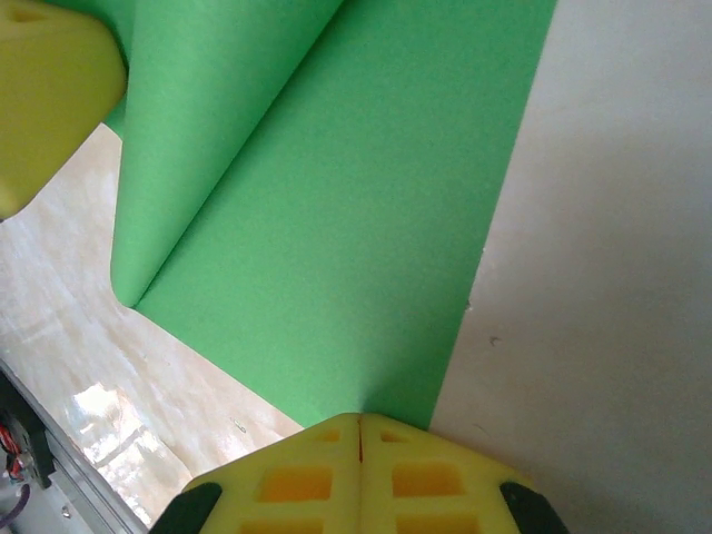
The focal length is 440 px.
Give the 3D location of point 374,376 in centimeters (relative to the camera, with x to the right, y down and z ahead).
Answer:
(0.4, 2.1, 8.6)

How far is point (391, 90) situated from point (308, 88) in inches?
0.63

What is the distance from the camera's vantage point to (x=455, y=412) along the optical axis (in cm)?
7.7

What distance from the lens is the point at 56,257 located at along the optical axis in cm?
18.0

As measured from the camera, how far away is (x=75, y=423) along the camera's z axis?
24.7 cm

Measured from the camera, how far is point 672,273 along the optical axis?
0.051 meters

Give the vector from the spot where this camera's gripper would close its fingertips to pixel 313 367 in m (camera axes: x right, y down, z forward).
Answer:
(-0.010, -0.014, 0.004)

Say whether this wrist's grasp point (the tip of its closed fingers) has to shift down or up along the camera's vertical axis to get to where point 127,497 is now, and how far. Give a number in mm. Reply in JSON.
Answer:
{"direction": "down", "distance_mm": 83}

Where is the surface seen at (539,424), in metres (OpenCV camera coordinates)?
(0.029, 0.024, 0.068)

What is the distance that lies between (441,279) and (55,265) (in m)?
0.182

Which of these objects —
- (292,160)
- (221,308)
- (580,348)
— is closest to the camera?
(580,348)

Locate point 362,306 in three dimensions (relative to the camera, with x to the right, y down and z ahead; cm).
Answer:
(0.1, 0.7, 8.2)

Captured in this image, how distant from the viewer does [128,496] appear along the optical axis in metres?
0.225

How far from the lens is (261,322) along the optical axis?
103mm

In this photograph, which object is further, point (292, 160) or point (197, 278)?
point (197, 278)

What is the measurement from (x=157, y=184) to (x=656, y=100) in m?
0.081

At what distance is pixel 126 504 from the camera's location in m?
0.232

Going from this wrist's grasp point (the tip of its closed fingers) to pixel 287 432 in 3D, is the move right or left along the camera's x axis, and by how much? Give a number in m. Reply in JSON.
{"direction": "left", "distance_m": 0.018}

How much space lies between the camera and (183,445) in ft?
0.518

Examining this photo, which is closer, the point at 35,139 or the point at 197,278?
the point at 35,139

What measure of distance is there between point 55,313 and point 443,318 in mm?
206

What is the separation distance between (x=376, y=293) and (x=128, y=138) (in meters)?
0.056

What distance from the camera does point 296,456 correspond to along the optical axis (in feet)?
0.237

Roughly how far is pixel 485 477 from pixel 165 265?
97 mm

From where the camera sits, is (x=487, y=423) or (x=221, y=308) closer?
(x=487, y=423)

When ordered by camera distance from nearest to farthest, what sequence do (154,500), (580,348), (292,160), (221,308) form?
(580,348) < (292,160) < (221,308) < (154,500)

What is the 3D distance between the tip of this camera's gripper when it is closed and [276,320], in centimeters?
3.1
